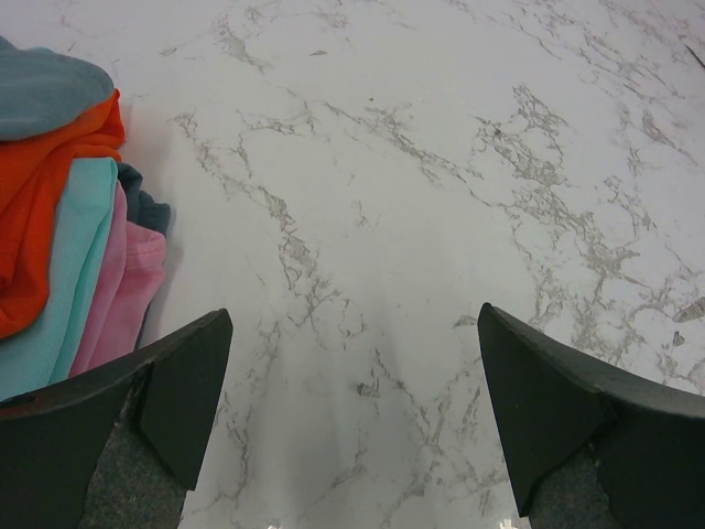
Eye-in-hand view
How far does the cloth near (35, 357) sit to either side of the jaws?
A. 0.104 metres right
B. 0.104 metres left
B.
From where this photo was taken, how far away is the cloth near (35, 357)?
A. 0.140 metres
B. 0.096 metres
A.
